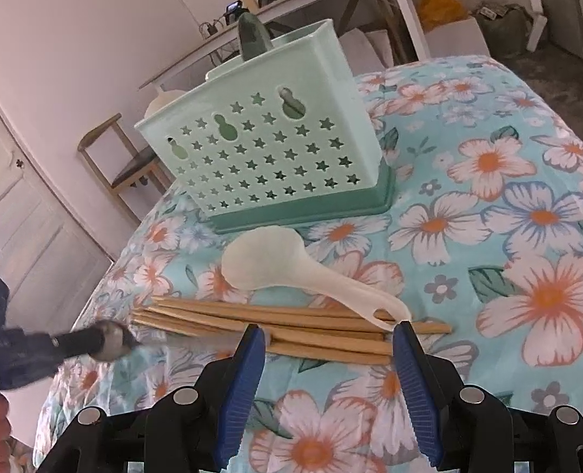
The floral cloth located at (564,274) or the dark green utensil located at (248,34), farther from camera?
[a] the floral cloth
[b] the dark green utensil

b

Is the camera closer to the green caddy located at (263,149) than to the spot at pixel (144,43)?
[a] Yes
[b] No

a

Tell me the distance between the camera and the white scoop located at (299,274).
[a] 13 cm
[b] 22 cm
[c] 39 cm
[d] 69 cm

b

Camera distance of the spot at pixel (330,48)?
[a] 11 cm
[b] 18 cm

b

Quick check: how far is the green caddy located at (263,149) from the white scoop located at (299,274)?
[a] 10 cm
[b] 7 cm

a

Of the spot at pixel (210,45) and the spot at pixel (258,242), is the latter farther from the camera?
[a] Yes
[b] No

b

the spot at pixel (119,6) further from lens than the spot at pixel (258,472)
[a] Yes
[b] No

a

